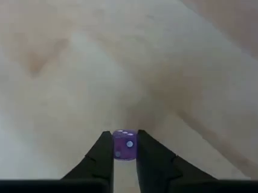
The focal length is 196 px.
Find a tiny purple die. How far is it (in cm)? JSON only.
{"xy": [124, 143], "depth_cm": 9.7}
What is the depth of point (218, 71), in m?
0.10
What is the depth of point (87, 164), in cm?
6.7
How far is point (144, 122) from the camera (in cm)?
11.3
